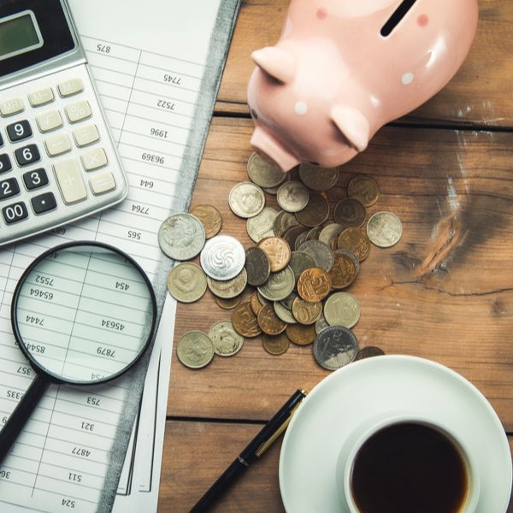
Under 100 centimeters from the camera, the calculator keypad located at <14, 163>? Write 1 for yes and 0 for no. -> 1
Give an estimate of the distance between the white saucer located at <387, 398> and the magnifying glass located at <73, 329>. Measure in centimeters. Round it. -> 17
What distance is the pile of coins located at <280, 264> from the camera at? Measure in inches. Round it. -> 18
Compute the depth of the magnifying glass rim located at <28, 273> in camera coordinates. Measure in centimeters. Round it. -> 45
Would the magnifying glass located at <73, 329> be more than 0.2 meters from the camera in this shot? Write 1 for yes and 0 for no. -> 1
